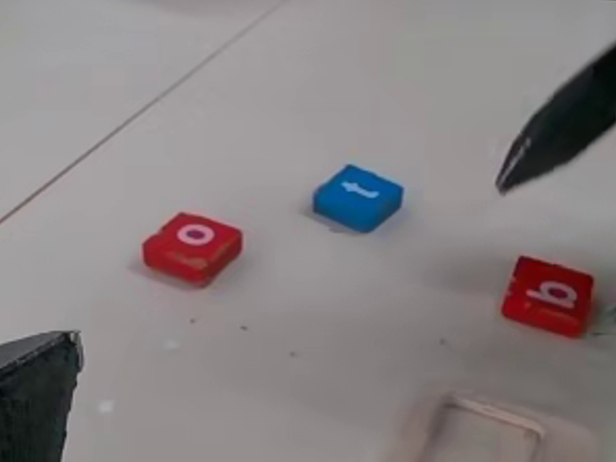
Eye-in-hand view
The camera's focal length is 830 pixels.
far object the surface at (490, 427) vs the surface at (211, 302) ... The surface at (211, 302)
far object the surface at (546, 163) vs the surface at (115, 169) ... The surface at (115, 169)
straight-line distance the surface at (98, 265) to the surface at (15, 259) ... 32 mm
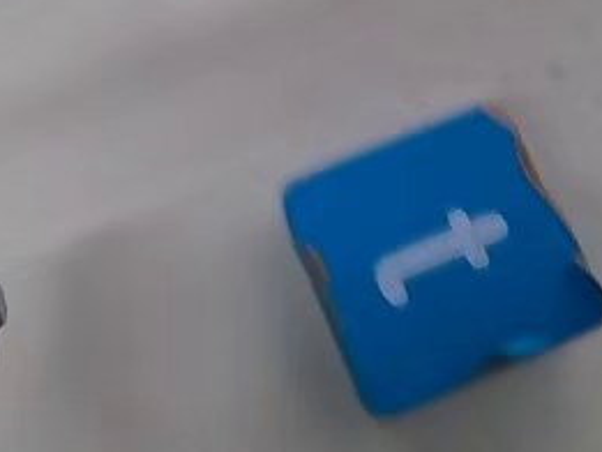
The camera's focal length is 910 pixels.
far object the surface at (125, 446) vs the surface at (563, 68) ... The surface at (563, 68)
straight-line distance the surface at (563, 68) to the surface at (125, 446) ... 77 mm
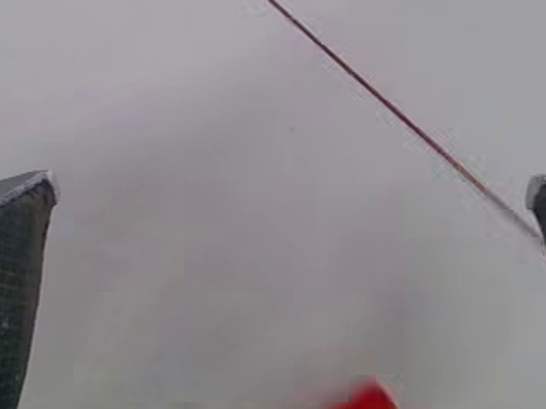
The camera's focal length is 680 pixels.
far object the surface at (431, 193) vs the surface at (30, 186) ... The surface at (431, 193)
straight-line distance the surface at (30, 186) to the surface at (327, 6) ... 137 mm
